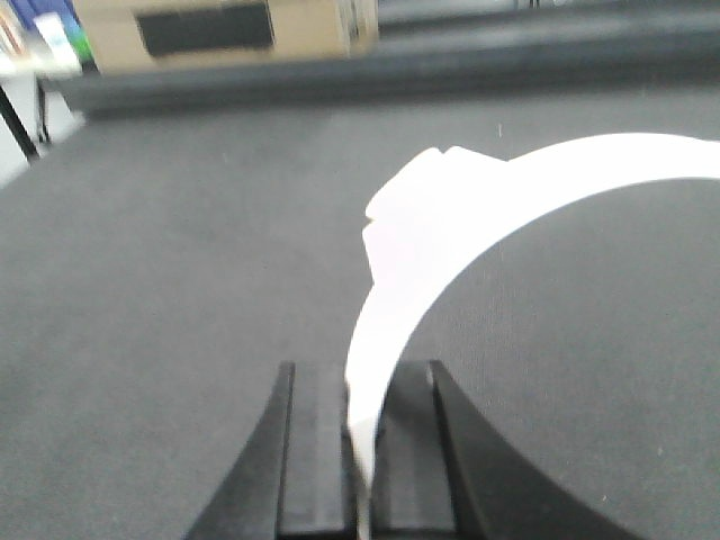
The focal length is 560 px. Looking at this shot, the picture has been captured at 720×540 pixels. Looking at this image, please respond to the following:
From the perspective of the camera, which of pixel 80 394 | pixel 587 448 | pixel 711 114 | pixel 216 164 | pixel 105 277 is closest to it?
pixel 587 448

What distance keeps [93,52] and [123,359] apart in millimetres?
695

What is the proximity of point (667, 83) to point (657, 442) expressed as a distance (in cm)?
58.5

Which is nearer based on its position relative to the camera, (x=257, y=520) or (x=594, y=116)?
(x=257, y=520)

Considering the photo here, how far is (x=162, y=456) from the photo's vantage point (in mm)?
449

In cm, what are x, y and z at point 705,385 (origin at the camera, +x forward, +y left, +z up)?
(41.7, -25.8, -10.0)

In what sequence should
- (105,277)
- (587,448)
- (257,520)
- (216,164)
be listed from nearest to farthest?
(257,520)
(587,448)
(105,277)
(216,164)

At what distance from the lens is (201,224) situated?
714 millimetres

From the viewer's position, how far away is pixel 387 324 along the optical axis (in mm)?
102

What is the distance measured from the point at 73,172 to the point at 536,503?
970 mm

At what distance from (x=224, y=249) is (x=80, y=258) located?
19.0cm

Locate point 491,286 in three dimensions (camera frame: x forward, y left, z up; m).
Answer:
(0.537, -0.127, -0.034)

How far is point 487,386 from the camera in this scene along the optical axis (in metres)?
0.449

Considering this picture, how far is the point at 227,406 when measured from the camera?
1.566 feet

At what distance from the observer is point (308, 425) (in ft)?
0.299

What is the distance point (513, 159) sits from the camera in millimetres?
714

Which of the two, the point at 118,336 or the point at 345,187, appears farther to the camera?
the point at 345,187

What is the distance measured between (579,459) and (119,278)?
515 mm

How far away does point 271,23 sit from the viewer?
89.4 centimetres

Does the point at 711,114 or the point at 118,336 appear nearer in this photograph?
the point at 118,336

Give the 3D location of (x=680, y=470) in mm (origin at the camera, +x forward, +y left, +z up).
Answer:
(372, -213, -146)

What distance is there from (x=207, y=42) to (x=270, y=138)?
220 millimetres

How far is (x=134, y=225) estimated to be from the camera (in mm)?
739
